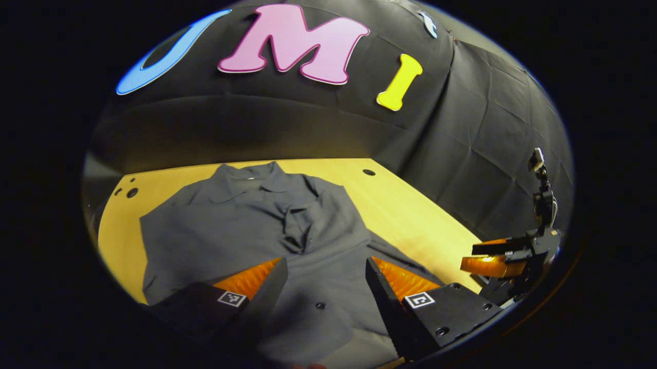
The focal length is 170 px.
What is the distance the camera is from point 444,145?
535 millimetres

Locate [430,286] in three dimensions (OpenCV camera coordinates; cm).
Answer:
(6.8, 7.4, 7.3)

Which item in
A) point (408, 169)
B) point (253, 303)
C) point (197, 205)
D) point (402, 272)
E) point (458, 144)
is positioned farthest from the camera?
point (408, 169)

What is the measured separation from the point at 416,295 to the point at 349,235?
0.217m

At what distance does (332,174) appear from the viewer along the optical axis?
53.8cm

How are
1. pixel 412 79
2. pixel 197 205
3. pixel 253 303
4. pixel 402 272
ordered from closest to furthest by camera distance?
pixel 253 303 < pixel 402 272 < pixel 197 205 < pixel 412 79

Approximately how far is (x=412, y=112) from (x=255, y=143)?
0.647 m

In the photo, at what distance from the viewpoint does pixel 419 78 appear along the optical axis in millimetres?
432

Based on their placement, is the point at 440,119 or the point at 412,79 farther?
the point at 440,119

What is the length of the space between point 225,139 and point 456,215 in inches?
43.06

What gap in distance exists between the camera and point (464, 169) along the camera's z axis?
568mm

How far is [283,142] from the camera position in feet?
1.620

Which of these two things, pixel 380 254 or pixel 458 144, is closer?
pixel 380 254

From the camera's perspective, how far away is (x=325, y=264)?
0.708 feet

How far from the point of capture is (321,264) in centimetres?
21.2

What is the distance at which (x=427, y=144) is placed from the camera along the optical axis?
608mm

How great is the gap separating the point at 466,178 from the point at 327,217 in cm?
74.5

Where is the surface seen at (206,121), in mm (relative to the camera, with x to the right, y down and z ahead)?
(-322, -200, 314)

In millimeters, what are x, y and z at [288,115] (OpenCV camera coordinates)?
(-112, -236, 419)

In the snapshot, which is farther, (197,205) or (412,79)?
(412,79)

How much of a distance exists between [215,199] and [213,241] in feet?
0.550

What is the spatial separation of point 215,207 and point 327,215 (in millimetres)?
234

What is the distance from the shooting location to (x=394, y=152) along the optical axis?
2.386 ft
